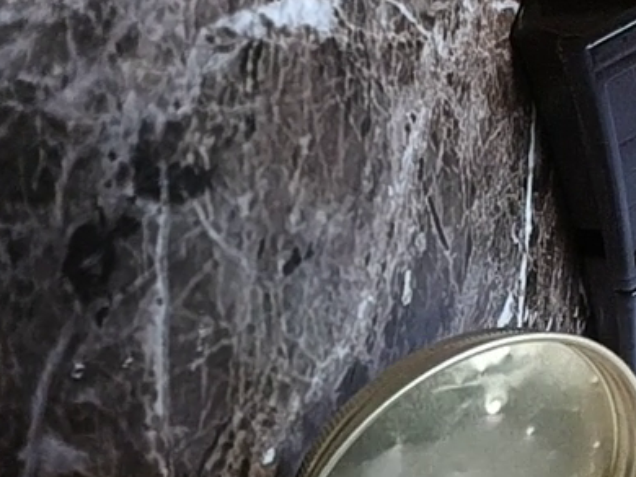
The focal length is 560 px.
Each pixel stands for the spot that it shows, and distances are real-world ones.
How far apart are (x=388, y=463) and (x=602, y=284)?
0.169m

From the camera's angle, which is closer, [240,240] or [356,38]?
[240,240]

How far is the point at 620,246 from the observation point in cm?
19.2

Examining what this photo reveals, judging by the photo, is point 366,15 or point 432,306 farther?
point 432,306

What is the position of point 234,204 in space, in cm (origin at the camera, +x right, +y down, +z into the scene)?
(-1.3, -0.5, 8.5)

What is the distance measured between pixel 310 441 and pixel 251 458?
0.016 meters

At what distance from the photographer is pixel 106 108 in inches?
2.67

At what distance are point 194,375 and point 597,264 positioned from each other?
0.199 metres

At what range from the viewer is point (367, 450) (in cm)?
10.1

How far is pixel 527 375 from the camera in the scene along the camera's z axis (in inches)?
4.24

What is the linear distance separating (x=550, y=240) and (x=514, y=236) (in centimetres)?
4.4

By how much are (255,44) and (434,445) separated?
0.273 ft

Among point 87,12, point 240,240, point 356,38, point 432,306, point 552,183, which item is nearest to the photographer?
point 87,12

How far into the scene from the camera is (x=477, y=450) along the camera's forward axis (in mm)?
110

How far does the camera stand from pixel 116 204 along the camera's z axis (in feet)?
0.229

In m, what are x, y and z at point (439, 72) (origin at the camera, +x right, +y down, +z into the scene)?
(0.031, -0.042, 0.135)

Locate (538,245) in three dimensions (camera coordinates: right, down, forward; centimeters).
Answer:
(8.4, 0.2, 20.1)

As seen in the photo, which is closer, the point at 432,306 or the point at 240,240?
the point at 240,240

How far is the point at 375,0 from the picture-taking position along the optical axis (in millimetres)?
113

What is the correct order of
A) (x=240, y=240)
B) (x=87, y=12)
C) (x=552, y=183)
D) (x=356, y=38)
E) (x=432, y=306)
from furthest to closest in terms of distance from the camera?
1. (x=552, y=183)
2. (x=432, y=306)
3. (x=356, y=38)
4. (x=240, y=240)
5. (x=87, y=12)

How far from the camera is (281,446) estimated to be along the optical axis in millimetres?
97

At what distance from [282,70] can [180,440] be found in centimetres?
6.3

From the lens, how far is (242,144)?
8.6 cm
